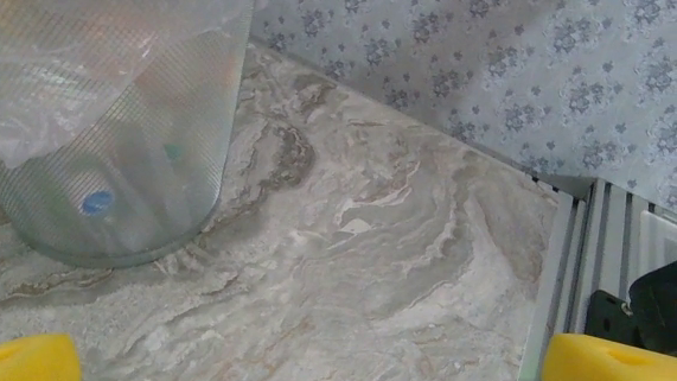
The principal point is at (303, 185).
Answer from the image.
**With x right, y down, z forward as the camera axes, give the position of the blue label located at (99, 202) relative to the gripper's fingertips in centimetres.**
(-15.7, -2.2, 26.1)

